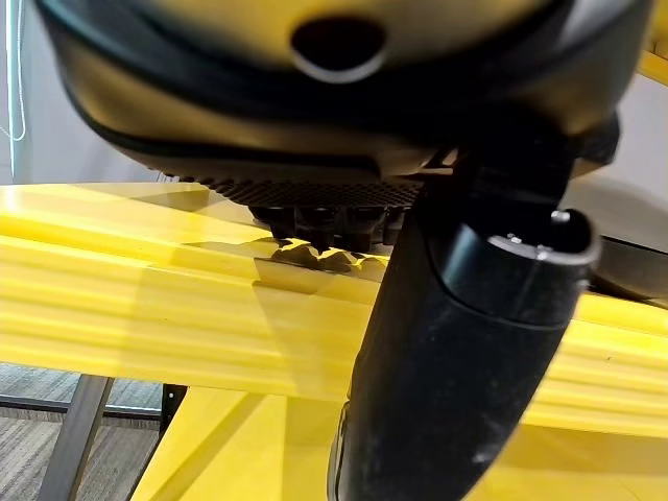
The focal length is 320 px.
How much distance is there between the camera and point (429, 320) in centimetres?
6.6

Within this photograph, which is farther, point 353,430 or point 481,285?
point 353,430

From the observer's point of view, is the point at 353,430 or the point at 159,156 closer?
the point at 159,156

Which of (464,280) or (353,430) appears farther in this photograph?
(353,430)

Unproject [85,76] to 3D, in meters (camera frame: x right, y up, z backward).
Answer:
(-0.039, 0.027, -0.046)

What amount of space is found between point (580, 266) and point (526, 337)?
0.054 feet

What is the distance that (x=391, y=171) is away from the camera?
0.205 feet

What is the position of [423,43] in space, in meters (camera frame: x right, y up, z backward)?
(0.010, 0.030, -0.044)

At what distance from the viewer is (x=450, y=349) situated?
6.6 centimetres

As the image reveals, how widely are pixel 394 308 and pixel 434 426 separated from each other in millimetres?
29

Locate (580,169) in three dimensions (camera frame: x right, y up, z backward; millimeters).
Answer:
(46, 18, -63)

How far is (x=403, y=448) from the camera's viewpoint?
79mm

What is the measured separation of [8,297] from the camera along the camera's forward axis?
0.356ft

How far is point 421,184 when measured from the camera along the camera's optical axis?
7.0 centimetres

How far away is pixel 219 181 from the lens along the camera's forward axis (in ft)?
0.221

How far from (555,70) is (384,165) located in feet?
0.096

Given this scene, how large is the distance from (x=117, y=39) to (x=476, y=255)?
0.063 metres

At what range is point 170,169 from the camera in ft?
0.200

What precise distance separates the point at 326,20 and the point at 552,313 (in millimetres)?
61

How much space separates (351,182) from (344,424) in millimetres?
74

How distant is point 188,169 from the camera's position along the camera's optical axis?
0.061 meters
